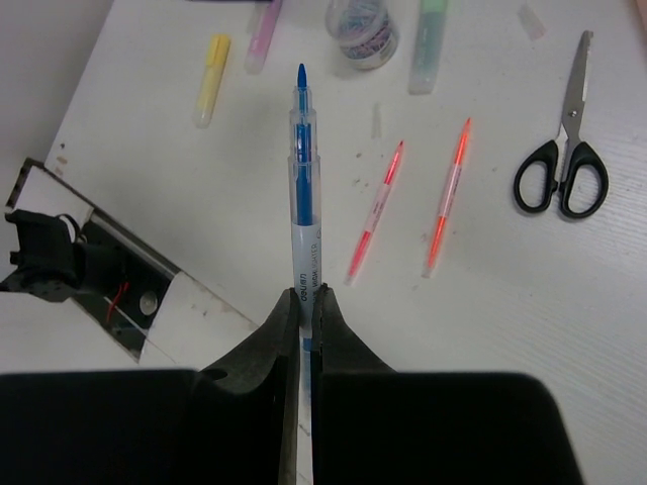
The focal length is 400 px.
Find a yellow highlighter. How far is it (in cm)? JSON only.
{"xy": [218, 47], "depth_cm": 49.5}
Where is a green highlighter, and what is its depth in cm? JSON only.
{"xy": [423, 75], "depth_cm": 37.4}
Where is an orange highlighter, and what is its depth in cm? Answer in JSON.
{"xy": [455, 172], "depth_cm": 35.6}
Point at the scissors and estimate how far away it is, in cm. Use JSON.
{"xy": [580, 156], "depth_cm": 30.9}
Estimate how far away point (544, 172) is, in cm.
32.4
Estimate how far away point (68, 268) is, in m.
0.43
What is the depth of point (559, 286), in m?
0.31
